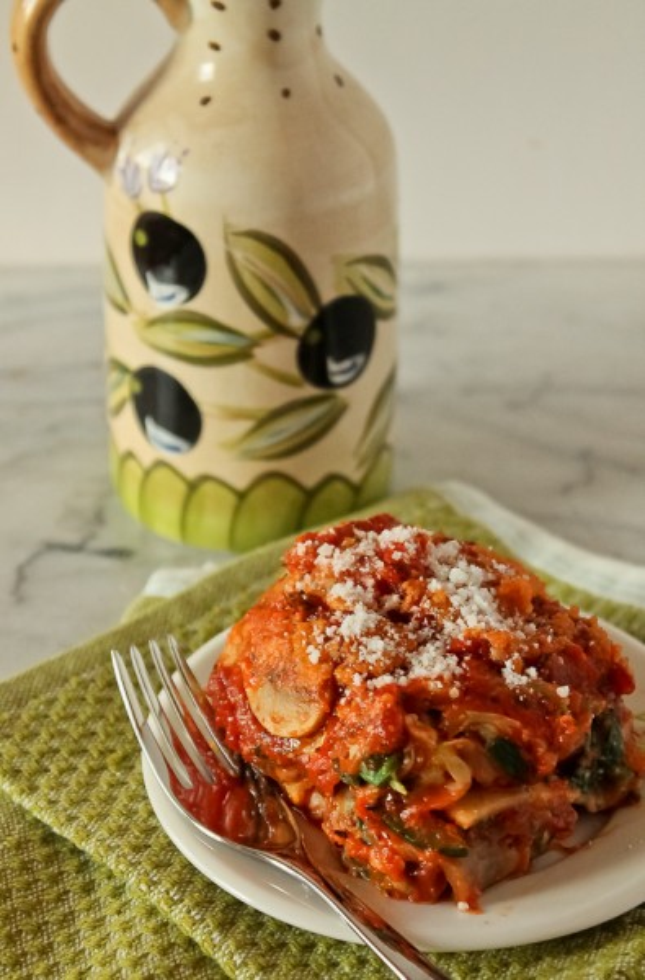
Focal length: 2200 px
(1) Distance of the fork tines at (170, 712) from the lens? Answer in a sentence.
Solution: The distance between the lens and the fork tines at (170, 712) is 61.0 cm.
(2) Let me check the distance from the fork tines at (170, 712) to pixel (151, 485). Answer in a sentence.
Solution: As the crow flies, the fork tines at (170, 712) to pixel (151, 485) is 16.0 cm.
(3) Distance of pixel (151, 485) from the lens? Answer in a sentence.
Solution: The depth of pixel (151, 485) is 75.6 cm.
